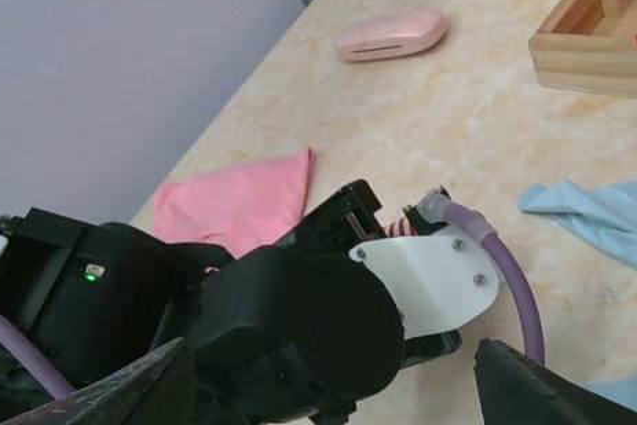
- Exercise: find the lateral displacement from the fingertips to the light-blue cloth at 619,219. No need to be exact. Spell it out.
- Right: one hundred ninety-nine millimetres
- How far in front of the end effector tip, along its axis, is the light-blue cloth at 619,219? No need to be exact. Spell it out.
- Two hundred one millimetres
